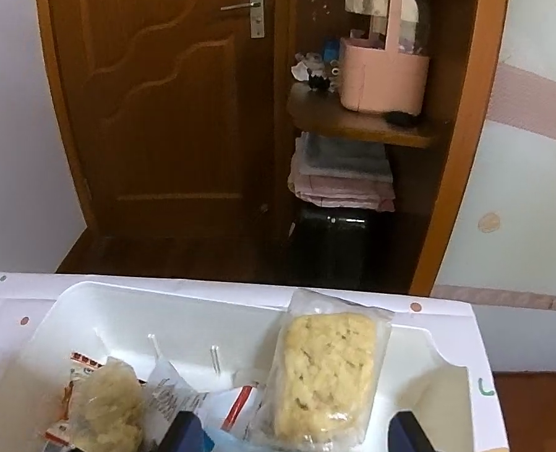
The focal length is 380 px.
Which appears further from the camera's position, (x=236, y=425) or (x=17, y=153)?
(x=17, y=153)

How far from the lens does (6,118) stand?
1.020 metres

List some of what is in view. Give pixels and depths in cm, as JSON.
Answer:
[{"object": "white tray", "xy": [71, 302], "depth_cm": 27.8}, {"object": "wooden door", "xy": [170, 80], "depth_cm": 124.8}, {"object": "pink basket", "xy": [383, 80], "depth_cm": 74.2}, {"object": "pale rice cracker", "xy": [325, 383], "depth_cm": 20.0}]

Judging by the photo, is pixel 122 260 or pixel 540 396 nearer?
pixel 540 396

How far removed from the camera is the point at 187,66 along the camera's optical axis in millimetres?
1218

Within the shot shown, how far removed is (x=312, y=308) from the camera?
234 millimetres

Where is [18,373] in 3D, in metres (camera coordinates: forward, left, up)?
(0.213, 0.192, -0.093)

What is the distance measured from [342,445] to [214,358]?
144 mm

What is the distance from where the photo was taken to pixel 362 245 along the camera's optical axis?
1.063m

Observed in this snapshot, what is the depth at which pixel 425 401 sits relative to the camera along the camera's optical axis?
255 mm

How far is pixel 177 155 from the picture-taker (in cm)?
141.6

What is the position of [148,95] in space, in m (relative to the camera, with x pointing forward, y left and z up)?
(1.285, 0.468, 0.501)

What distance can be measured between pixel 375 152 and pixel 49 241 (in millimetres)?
1247

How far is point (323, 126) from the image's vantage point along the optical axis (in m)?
0.740

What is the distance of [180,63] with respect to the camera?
1214 mm

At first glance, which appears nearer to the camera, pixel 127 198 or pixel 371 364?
pixel 371 364

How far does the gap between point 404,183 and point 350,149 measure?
27.5 centimetres

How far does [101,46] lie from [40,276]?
1.093m
